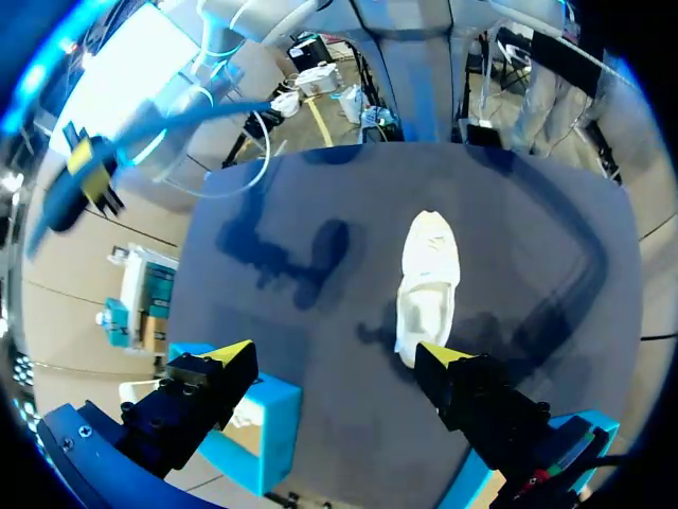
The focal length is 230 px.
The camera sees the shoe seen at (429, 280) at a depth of 27.4 centimetres.
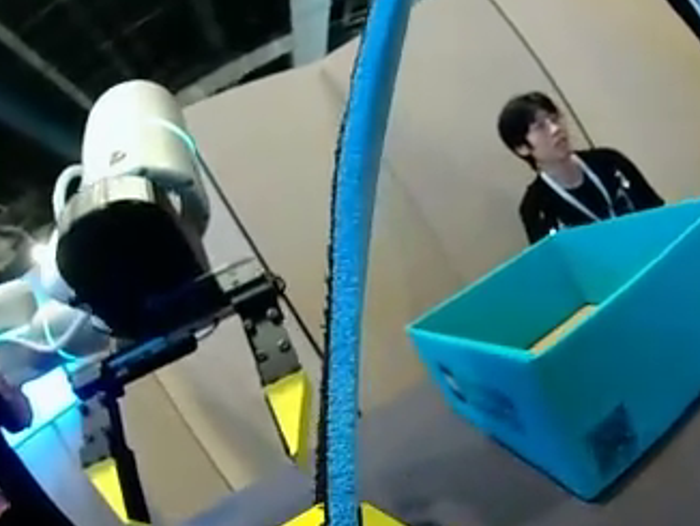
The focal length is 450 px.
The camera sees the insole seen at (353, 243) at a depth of 8.7 centimetres.
